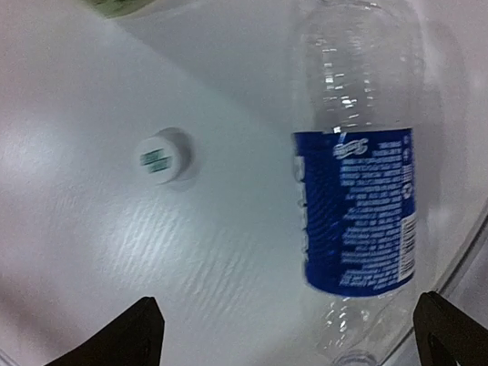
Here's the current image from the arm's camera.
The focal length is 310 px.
Which is farther from the robot gripper's fingertips: the white cap at pixel 162,155, or the blue label at pixel 354,175?
A: the white cap
B: the blue label
A
The bottle at pixel 357,67 doesn't move. Which way, right or left, does the white cap at pixel 162,155 need to travel in the image to reach it?
A: left
B: right
B
To land on the blue label at pixel 354,175, should the bottle at pixel 357,67 move up or down on screen?
A: up
B: down
B
